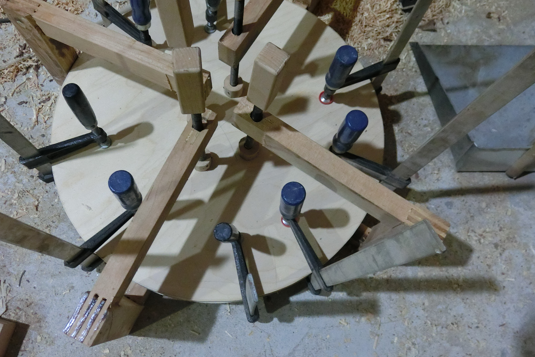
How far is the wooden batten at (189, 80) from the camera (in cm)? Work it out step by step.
Edge pixels: (185, 47), (193, 113)
Physical span ≈ 7.7 cm
Apparent span = √((193 − 185)² + (113 − 47)²) = 66 px
Focal length ≈ 500 px
Distance = focal length × physical span / apparent span = 500 × 7.7 / 66 = 58.3 cm
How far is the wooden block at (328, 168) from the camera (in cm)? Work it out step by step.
Edge pixels: (234, 111), (442, 238)
Physical span ≈ 36.3 cm
Apparent span = √((442 − 234)² + (238 − 111)²) = 244 px
Distance = focal length × physical span / apparent span = 500 × 36.3 / 244 = 74.4 cm
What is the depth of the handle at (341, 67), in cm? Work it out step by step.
Edge pixels: (351, 46), (330, 89)
Physical span ≈ 7.9 cm
Apparent span = √((351 − 330)² + (89 − 46)²) = 48 px
Distance = focal length × physical span / apparent span = 500 × 7.9 / 48 = 82.3 cm
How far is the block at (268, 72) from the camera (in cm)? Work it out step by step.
Edge pixels: (276, 45), (255, 106)
Physical span ≈ 7.6 cm
Apparent span = √((276 − 255)² + (106 − 45)²) = 65 px
Distance = focal length × physical span / apparent span = 500 × 7.6 / 65 = 58.5 cm
